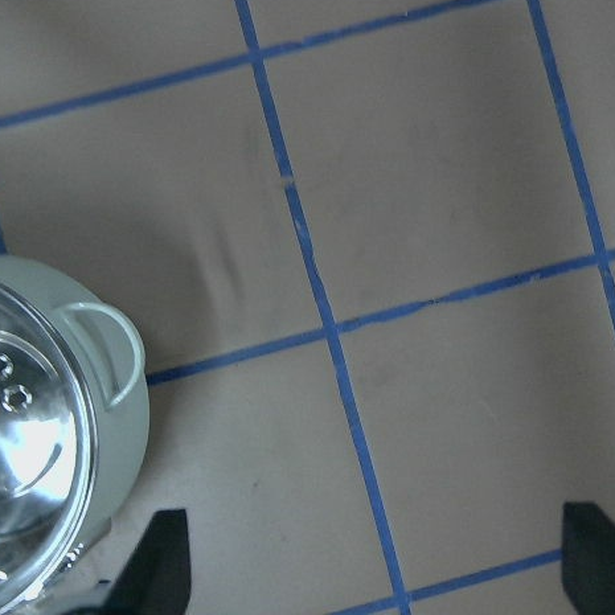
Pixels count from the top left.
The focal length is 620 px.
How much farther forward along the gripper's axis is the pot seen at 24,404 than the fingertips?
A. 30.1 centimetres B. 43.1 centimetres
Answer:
A
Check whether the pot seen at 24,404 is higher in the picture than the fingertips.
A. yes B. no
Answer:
A
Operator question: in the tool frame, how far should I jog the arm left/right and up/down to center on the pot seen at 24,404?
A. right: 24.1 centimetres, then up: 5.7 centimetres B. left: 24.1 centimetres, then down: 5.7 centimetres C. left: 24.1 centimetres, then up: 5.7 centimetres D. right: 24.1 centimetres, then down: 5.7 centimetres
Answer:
B
